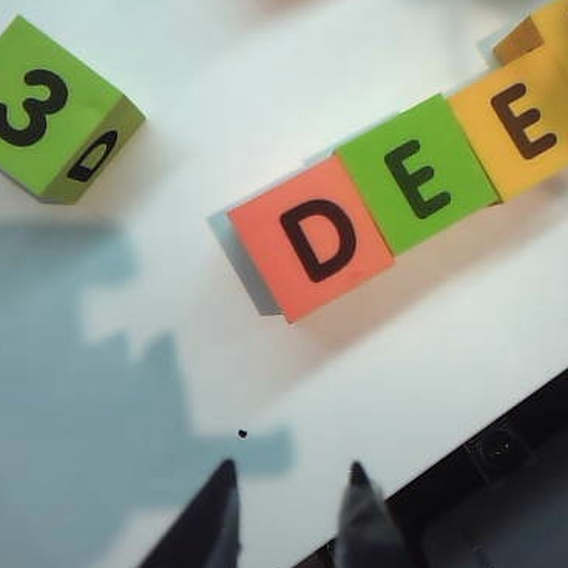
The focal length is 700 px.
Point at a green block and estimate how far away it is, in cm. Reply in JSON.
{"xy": [420, 179], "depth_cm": 28.6}
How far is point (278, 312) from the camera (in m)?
0.32
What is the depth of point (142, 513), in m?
0.31
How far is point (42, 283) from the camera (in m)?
0.31
